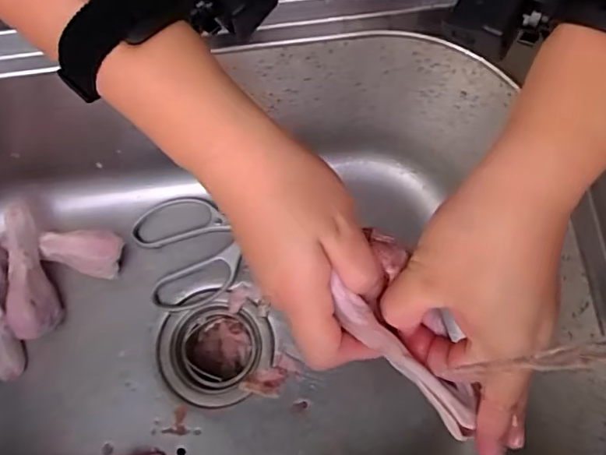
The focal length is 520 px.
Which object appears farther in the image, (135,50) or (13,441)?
(13,441)

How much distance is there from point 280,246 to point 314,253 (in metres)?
0.02

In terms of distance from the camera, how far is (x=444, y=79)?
39.5 centimetres

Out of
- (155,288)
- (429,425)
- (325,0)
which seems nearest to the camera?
(325,0)

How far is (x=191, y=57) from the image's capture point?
227mm

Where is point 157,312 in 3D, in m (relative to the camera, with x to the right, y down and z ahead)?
(-0.142, 0.083, 0.513)

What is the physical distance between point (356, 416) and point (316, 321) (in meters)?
0.28

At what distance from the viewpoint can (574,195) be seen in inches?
8.61

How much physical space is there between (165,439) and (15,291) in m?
0.19

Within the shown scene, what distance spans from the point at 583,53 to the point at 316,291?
145 millimetres

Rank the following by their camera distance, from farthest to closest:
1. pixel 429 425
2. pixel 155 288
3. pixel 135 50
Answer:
pixel 155 288, pixel 429 425, pixel 135 50

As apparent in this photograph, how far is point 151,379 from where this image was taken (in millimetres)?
499

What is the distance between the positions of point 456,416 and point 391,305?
73 millimetres

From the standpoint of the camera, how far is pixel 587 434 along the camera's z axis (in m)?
0.34

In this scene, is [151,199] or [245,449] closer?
[245,449]

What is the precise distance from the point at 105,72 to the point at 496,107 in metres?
0.28

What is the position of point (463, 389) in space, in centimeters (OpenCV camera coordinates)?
(8.5, 8.6, 27.9)

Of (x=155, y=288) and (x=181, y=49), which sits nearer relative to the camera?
(x=181, y=49)

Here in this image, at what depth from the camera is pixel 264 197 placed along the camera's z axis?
0.23 m

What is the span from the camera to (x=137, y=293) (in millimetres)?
517

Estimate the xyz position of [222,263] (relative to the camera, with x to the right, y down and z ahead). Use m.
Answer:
(-0.080, 0.036, 0.517)

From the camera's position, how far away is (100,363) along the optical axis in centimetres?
50.3

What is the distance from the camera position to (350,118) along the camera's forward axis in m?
0.48
